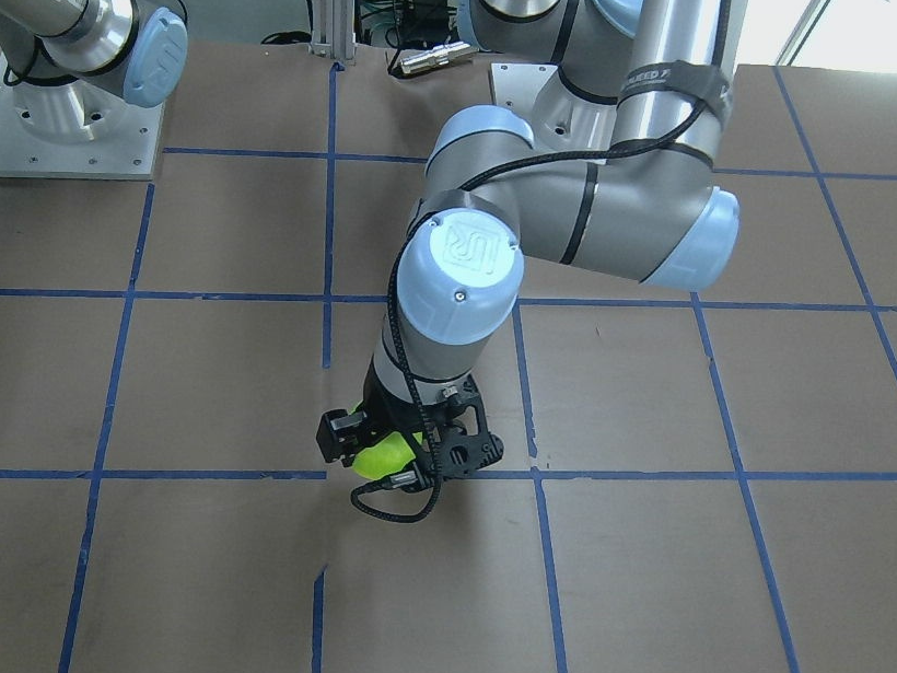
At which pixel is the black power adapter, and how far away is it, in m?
(430, 19), 2.217 m
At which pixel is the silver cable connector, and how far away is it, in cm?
(447, 55), 118.4 cm
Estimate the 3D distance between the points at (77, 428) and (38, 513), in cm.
10.2
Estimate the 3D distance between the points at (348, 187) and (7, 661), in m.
0.69
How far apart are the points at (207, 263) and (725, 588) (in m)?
0.72
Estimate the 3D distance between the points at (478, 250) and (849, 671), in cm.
63.7
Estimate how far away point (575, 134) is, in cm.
107.4
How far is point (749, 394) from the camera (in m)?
0.93
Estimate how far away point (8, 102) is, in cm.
108.6
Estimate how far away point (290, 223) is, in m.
1.03
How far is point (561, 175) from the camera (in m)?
0.53
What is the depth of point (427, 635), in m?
0.77
